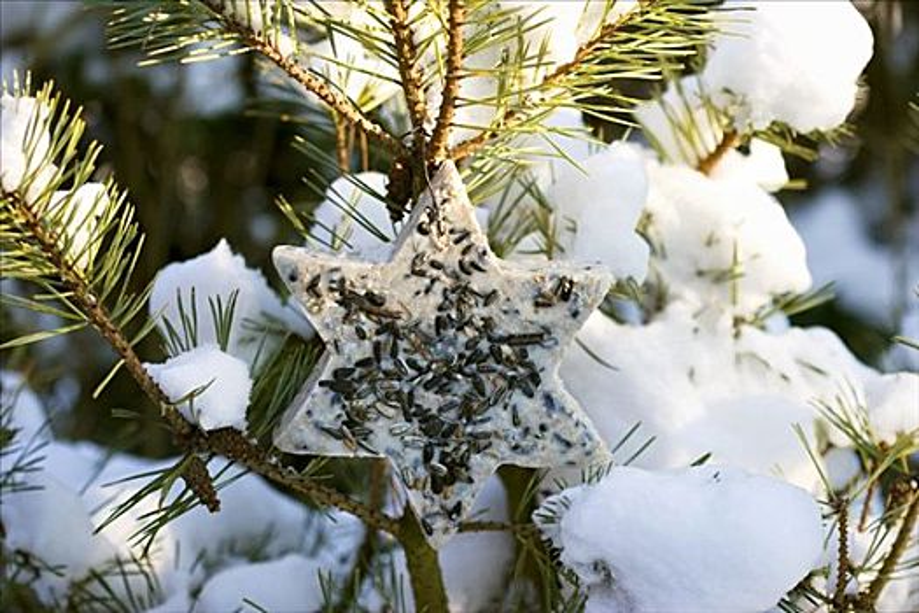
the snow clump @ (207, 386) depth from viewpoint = 0.750 metres.
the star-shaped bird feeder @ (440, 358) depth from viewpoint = 0.766 metres.
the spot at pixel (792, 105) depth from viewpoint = 0.867 metres.
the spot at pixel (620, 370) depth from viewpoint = 0.889 metres.
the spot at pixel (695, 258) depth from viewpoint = 0.922 metres.
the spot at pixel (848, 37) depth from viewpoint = 0.870 metres.
